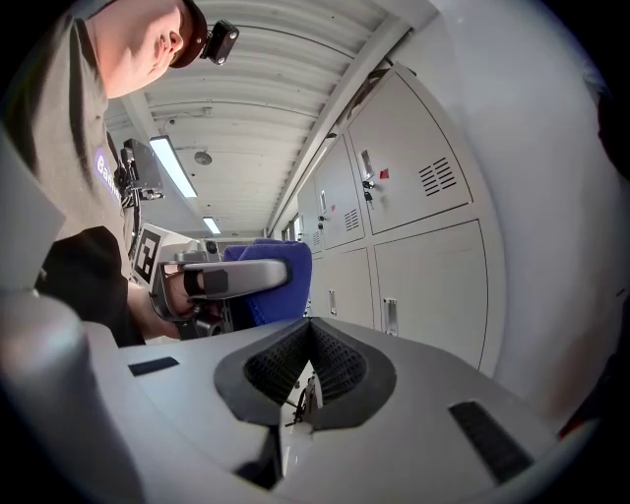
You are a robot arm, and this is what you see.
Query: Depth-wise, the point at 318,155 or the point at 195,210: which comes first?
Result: point at 318,155
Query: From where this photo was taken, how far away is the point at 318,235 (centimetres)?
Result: 71.9
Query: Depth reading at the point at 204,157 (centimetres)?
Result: 111.0
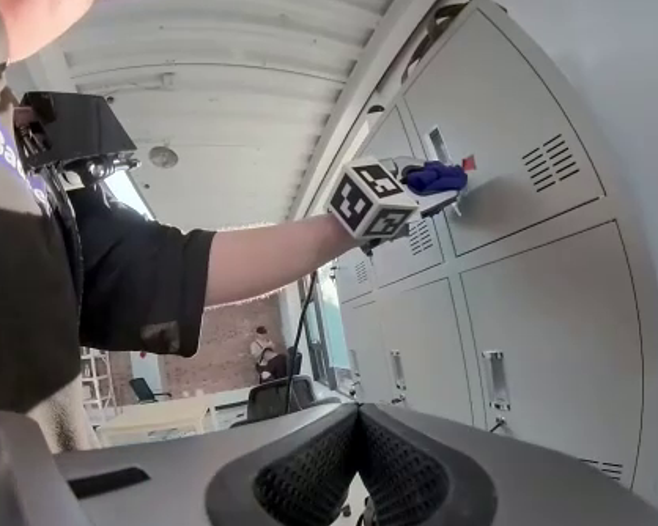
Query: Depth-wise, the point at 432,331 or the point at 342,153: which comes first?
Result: point at 432,331
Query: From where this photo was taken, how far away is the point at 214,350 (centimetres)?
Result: 345.9
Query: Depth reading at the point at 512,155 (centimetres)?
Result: 28.3
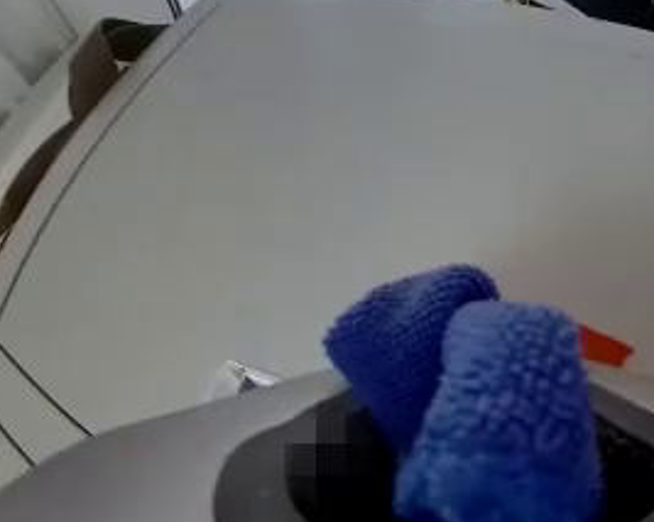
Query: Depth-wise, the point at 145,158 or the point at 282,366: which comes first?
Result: point at 282,366
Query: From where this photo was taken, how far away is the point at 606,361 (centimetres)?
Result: 9.8
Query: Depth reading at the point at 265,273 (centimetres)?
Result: 15.1
